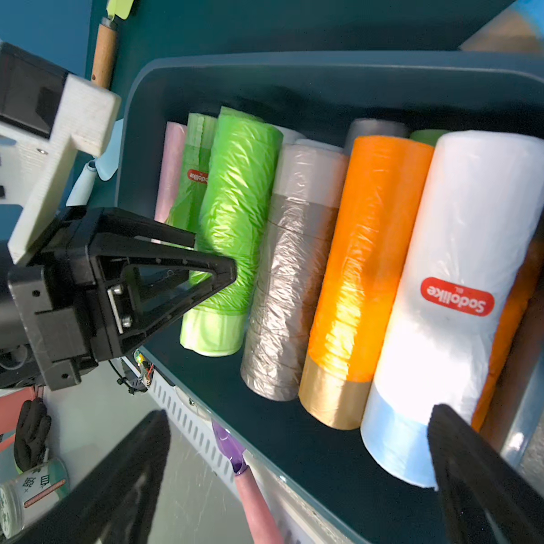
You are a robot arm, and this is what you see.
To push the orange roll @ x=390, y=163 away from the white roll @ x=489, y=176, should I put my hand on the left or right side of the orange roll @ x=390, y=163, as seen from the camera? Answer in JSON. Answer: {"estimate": "right"}
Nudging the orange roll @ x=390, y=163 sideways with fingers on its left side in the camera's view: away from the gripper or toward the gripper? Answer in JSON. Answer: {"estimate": "away from the gripper"}
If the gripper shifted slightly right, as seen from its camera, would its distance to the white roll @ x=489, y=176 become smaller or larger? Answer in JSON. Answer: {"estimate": "smaller"}
